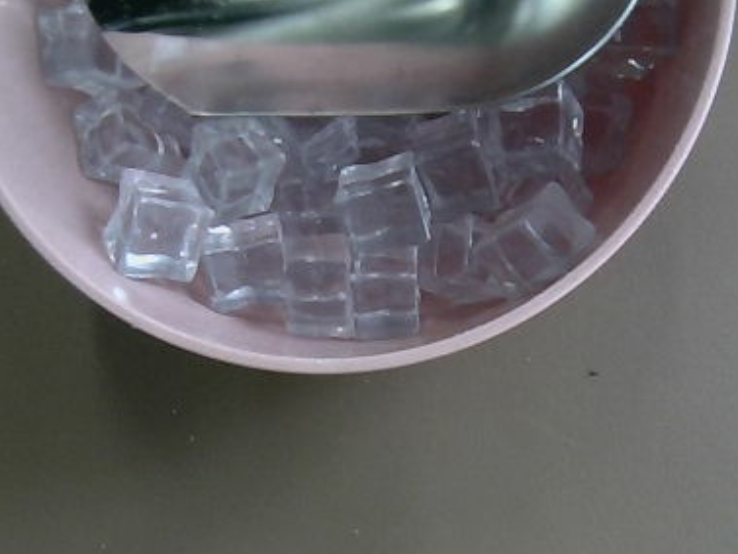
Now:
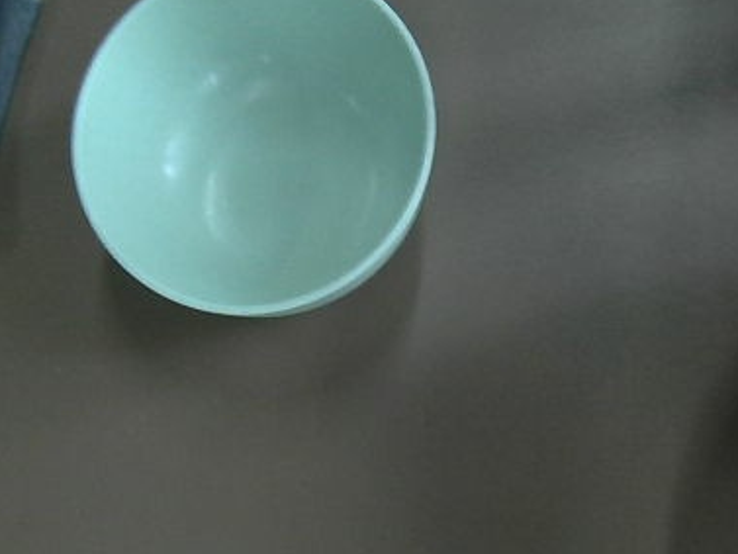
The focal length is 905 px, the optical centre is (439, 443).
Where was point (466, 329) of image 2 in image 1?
out of view
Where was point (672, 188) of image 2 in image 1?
out of view
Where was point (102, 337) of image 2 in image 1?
out of view
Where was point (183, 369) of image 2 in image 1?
out of view
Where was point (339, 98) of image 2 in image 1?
out of view
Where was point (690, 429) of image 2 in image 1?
hidden
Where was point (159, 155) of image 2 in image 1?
out of view
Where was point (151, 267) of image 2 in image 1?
out of view
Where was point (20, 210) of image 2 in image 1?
out of view
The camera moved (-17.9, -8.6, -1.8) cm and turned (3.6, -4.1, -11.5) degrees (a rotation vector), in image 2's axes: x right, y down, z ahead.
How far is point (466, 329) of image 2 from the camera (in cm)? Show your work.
In image 1: out of view, so can't triangulate
Depth ≈ 36.9 cm
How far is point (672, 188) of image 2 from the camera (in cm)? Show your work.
In image 1: out of view, so can't triangulate
Depth ≈ 36.6 cm
